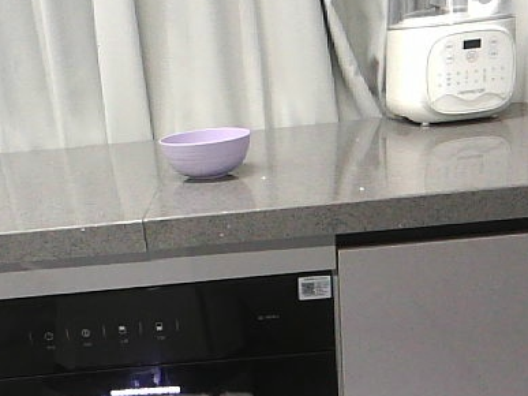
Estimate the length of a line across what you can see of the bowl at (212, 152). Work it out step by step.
True size ≈ 12.0 cm
Edge pixels: (163, 152), (246, 152)
Size in pixels = 246 − 163 = 83 px
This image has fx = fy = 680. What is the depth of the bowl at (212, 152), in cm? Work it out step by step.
Depth = focal length × true size ÷ size in pixels = 680 × 12.0 ÷ 83 = 98.3 cm
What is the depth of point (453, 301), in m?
0.834
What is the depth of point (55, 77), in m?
1.355
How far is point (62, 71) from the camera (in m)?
1.353
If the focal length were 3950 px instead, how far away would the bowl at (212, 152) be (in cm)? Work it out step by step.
Depth = focal length × true size ÷ size in pixels = 3950 × 12.0 ÷ 83 = 571.1 cm
